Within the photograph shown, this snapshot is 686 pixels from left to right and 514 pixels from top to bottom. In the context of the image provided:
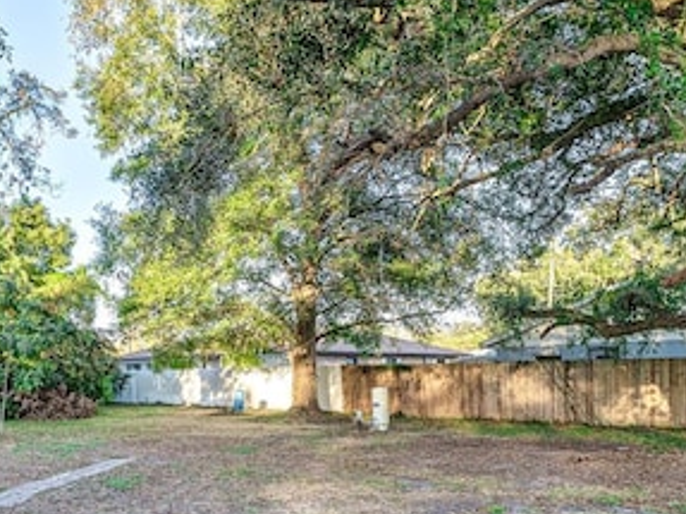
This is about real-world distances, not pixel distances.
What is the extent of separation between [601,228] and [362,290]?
559cm

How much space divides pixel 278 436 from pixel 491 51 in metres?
8.57

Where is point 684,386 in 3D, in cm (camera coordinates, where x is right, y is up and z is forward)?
(711, -280, 1466)

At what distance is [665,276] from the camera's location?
10.7m

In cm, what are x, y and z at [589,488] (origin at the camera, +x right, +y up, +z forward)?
(254, -244, 703)

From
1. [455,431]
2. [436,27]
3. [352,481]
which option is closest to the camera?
[436,27]

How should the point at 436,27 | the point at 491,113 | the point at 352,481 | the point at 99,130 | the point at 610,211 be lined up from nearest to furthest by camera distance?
the point at 436,27 < the point at 352,481 < the point at 491,113 < the point at 610,211 < the point at 99,130

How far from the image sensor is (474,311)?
16367 mm

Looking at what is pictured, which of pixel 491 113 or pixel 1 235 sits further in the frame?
pixel 1 235

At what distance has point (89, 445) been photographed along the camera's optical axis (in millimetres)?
11248

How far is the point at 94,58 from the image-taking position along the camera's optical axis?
48.7ft

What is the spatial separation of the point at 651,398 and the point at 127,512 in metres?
12.7

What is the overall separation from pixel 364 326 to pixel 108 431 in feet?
21.5

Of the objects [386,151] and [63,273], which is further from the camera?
[63,273]

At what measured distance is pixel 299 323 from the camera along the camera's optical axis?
636 inches

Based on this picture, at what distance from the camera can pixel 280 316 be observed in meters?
16.0

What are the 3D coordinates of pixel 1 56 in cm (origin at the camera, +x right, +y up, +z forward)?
(-318, 182, 635)

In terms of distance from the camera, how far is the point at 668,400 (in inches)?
584

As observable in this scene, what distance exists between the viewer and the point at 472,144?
9499 millimetres

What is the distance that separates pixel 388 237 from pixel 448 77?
753 cm

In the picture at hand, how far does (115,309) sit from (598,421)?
38.4 feet

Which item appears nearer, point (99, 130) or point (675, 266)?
point (675, 266)

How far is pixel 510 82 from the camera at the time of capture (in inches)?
316
